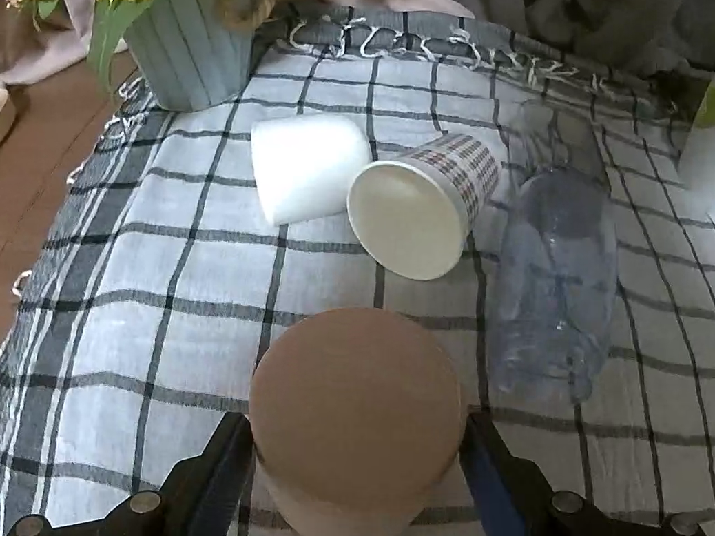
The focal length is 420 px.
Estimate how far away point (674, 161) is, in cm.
35.7
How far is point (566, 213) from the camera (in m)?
0.205
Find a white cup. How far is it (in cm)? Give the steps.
Location: (308, 160)
Opposite edges: (254, 175), (370, 159)
Size in the image = sqrt((370 - 254)**2 + (175 - 159)**2) = 117 px
True size ~ 6.7 cm
Depth = focal length * true size / size in the image = 420 * 6.7 / 117 = 24.1 cm
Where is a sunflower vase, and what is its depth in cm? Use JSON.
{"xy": [193, 60], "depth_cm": 28.2}
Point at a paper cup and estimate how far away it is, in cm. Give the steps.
Location: (415, 204)
Opposite edges: (363, 169), (472, 224)
Size in the image = sqrt((472 - 363)**2 + (224 - 169)**2) = 122 px
True size ~ 6.4 cm
Depth = focal length * true size / size in the image = 420 * 6.4 / 122 = 22.0 cm
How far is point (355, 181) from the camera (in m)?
0.225
